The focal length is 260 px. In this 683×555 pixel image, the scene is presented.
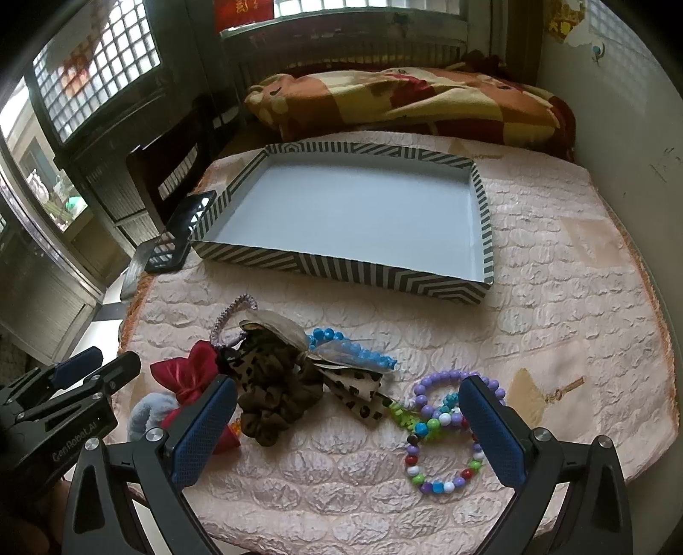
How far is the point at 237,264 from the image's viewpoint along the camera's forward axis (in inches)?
11.06

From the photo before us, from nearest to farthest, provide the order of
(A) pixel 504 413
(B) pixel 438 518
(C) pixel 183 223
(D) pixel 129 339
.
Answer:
(A) pixel 504 413 < (B) pixel 438 518 < (D) pixel 129 339 < (C) pixel 183 223

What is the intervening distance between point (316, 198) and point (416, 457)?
12.19 inches

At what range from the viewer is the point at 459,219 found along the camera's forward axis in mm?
286

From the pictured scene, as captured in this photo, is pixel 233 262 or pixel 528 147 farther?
pixel 528 147

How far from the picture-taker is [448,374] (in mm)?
196

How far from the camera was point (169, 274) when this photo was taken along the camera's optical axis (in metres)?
0.284

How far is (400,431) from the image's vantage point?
0.588 feet

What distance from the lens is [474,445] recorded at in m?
0.165

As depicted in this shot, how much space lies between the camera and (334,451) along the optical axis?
0.177 m

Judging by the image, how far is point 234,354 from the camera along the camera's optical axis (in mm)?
201

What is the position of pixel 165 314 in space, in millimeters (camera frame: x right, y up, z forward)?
(-207, -15, 255)

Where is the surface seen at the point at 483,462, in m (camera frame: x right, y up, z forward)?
(0.110, -0.127, 0.157)

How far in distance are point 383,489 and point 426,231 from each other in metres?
0.258

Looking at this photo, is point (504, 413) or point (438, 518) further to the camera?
point (438, 518)

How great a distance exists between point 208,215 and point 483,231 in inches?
12.66

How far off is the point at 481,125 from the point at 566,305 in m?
0.341
